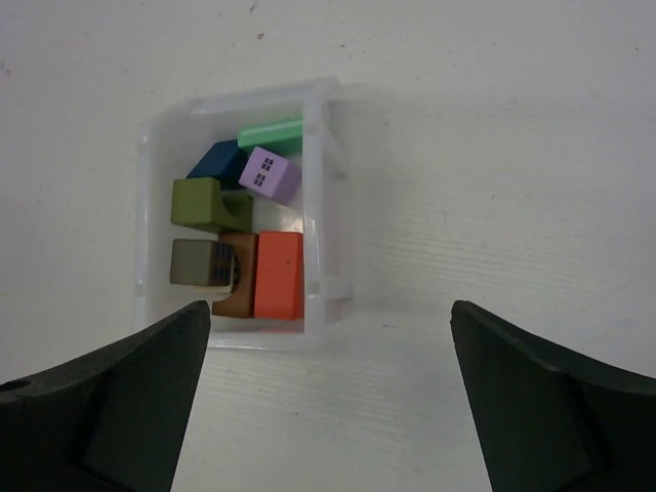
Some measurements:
### Which side edge, right or left, could the olive-green block at (201,207) reach with the shorter sideways trip?
Left

### If the image were cropped to keep only x >= width / 2, would the olive-green block at (201,207) be cut out?
Yes

